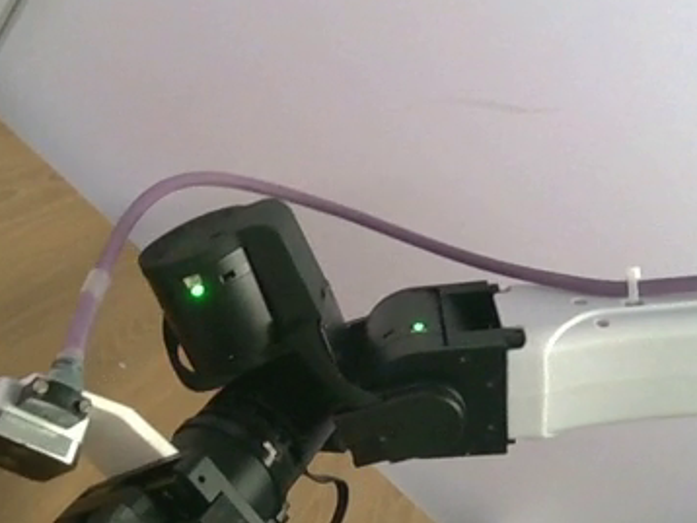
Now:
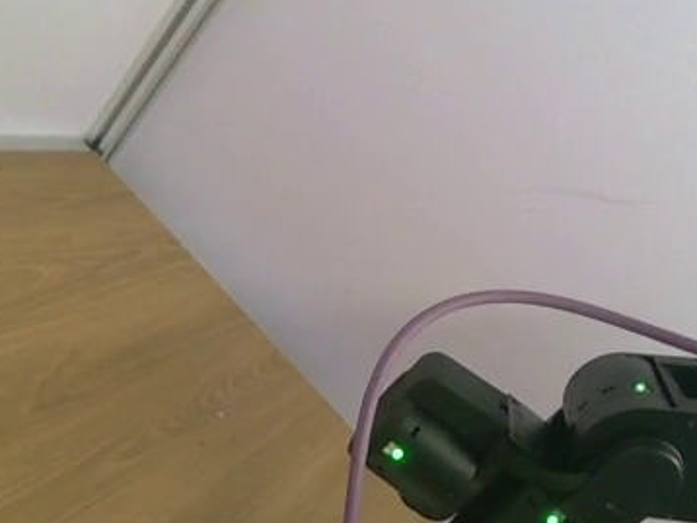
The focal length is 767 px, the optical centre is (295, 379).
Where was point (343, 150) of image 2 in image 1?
[232, 66]
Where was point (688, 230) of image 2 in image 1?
[593, 137]
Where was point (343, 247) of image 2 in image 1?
[240, 173]
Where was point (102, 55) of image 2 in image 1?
out of view
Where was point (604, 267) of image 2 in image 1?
[511, 180]
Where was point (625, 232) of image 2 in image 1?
[531, 142]
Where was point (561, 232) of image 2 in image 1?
[466, 145]
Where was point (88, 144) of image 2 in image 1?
out of view
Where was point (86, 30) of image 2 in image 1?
out of view
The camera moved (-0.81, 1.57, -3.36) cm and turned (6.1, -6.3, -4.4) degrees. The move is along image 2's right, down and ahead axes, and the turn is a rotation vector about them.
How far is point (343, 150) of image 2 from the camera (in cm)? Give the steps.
In image 1: (232, 66)
Lens distortion: small
With the camera's turn undone = (232, 66) rotated by (-6.1, 6.3, 4.4) degrees = (337, 157)
Disparity in y = 157 - 150 = 7 px, too small to triangulate
Depth by eye: about 75.3 cm
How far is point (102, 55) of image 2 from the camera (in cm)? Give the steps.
In image 1: out of view, so can't triangulate
Depth by eye: about 73.8 cm
